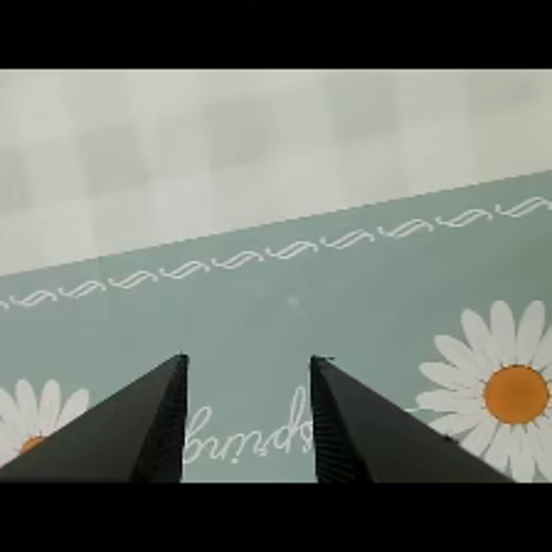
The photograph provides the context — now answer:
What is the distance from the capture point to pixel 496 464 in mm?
379

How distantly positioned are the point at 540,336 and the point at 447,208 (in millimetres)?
98

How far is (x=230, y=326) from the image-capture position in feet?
1.272

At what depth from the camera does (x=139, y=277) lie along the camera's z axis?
390 mm

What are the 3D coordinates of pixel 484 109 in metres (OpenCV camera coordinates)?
(0.134, -0.104, 0.350)

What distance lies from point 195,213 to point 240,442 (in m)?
0.155

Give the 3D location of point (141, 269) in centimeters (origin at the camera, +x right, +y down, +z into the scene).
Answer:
(-7.6, -1.0, 38.9)

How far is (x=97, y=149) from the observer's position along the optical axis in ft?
1.249

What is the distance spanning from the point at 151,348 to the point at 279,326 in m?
0.087

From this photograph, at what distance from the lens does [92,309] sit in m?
0.397

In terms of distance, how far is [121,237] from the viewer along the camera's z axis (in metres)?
0.388

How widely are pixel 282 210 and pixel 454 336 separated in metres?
0.134

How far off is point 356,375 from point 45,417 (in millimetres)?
215

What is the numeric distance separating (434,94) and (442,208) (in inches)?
2.66

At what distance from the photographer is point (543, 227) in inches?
14.03

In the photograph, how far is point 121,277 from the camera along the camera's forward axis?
0.391 m

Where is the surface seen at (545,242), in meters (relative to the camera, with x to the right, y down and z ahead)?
(0.174, -0.026, 0.357)

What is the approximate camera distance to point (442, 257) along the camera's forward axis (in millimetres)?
366
